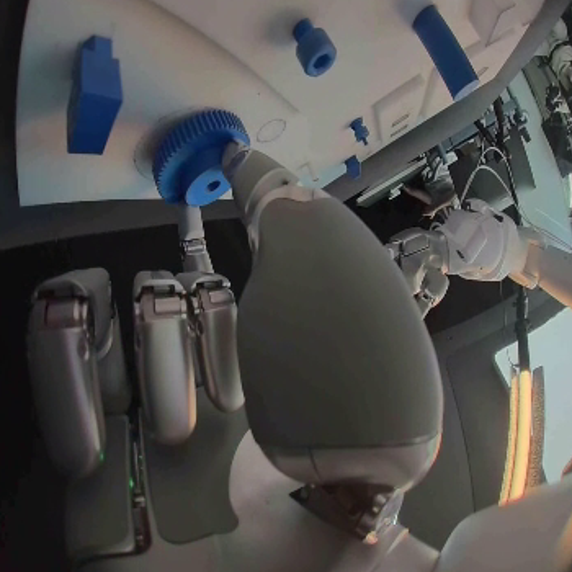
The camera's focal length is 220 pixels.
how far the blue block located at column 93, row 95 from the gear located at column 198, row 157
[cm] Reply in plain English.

In the real scene, the blue block located at column 93, row 95 and the gear located at column 198, row 157 are separated by 7.9 centimetres, point to point.

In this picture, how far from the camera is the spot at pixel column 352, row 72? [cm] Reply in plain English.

The spot at pixel column 352, row 72 has a depth from the camera of 10.1 centimetres.

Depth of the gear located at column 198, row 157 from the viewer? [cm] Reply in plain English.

In this image, the depth of the gear located at column 198, row 157 is roughly 10.9 centimetres.

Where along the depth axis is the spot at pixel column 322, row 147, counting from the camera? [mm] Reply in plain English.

From the lens, the spot at pixel column 322, row 147 is about 214 millimetres away.

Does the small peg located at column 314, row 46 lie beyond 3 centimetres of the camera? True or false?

True

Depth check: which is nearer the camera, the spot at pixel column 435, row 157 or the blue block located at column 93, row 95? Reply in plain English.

In the comparison between the spot at pixel column 435, row 157 and the blue block located at column 93, row 95, the closer to the camera is the blue block located at column 93, row 95.

